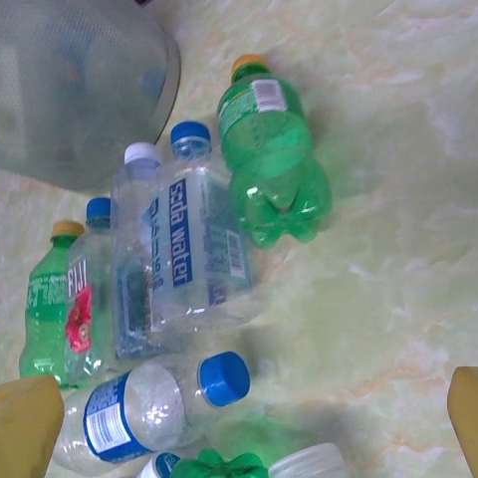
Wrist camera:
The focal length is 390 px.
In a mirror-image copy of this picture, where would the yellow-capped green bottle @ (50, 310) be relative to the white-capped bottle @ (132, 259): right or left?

Right

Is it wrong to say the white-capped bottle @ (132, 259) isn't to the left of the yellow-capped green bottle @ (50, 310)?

No

